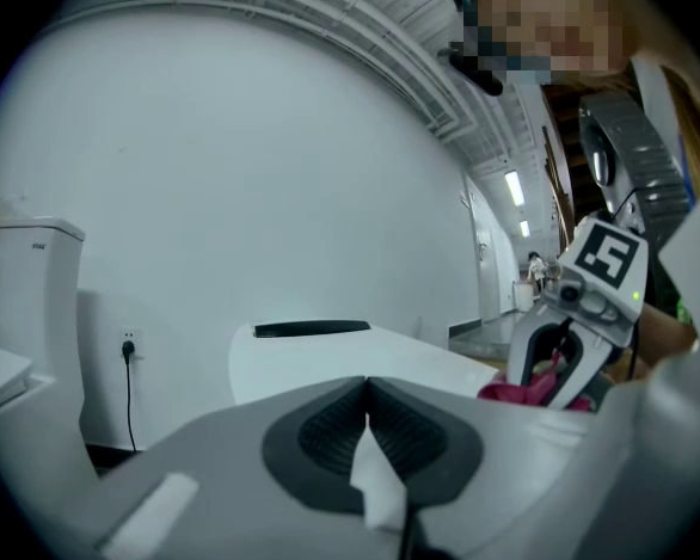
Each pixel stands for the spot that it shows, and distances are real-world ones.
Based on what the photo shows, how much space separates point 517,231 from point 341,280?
5905mm

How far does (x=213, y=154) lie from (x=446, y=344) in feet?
5.690

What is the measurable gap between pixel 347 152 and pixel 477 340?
5.200 ft

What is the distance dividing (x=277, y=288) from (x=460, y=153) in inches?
121.99

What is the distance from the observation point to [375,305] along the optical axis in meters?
0.865

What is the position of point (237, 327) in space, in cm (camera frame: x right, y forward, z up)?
(-36.2, 51.8, -14.9)

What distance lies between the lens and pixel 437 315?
3.922ft

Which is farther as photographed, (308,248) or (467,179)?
(467,179)

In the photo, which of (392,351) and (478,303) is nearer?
(392,351)

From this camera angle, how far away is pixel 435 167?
60.45 inches

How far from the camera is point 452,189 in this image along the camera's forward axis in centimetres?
169.9

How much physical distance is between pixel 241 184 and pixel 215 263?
12.03 inches

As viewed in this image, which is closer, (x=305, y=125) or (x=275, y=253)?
(x=275, y=253)

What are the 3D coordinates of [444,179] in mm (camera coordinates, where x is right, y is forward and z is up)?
(983, 1623, 1070)

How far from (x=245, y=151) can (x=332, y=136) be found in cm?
49.2

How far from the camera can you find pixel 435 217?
135.3 centimetres

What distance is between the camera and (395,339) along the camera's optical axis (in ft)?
1.383

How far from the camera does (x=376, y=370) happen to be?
252 mm

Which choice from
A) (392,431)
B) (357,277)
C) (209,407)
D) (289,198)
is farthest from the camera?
(357,277)

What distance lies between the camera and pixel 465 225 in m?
1.772

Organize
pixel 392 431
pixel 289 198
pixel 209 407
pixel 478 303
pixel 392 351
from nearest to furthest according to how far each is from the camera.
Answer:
pixel 392 431, pixel 392 351, pixel 209 407, pixel 289 198, pixel 478 303

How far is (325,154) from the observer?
80.5 centimetres

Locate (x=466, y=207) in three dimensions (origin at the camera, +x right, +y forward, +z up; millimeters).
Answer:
(1427, 1904, 920)
